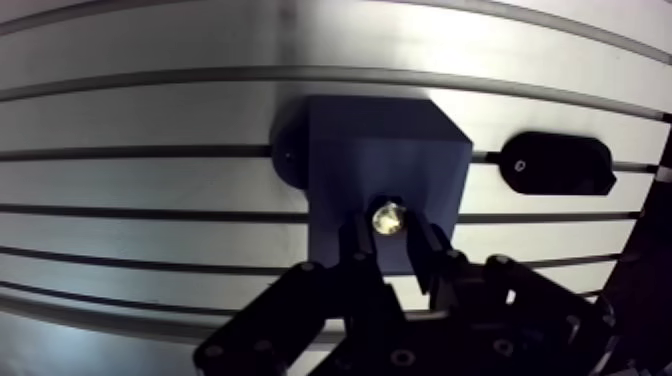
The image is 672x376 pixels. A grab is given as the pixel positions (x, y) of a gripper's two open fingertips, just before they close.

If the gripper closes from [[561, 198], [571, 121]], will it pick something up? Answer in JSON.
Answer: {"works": true}

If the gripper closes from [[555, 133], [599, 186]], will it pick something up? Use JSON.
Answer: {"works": false, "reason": "slips"}

